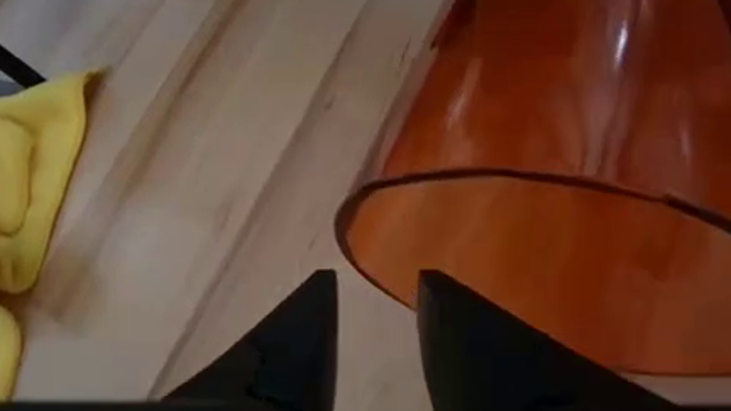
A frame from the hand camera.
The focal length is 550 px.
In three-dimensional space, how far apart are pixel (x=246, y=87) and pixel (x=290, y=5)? The distance of pixel (x=246, y=87) from pixel (x=290, y=5) is about 5 centimeters.
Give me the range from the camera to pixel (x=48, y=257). The distance from the camera to pixel (x=48, y=257) is 25 centimeters.
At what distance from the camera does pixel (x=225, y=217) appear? From the lens, pixel (x=225, y=217) is about 22 centimeters away.
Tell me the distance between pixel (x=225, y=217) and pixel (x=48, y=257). The distance of pixel (x=225, y=217) from pixel (x=48, y=257) is about 10 centimeters.
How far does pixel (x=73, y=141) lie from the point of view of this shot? Along the camera's viewing axis, pixel (x=73, y=141) is 28 centimeters out.
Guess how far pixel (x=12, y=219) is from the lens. In camera coordinates, pixel (x=12, y=219) has a depth of 26 centimeters.
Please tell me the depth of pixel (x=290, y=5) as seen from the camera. Pixel (x=290, y=5) sits 26 centimeters from the camera.
